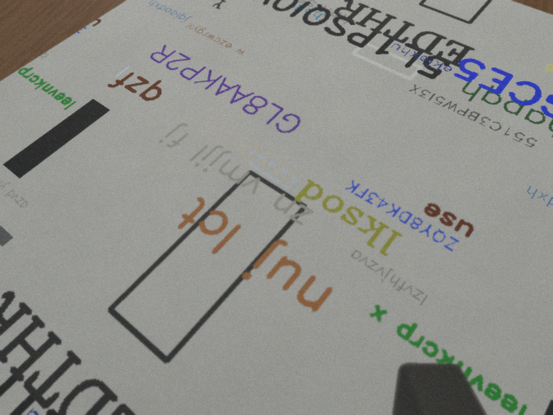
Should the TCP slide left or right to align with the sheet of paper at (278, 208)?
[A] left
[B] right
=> B
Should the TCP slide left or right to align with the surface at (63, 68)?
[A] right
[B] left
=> B
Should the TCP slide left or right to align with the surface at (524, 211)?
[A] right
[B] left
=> A
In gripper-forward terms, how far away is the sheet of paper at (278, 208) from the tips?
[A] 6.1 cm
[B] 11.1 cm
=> A
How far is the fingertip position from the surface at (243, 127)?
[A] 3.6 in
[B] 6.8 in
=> A
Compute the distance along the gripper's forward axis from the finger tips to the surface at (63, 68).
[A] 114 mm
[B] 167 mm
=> A
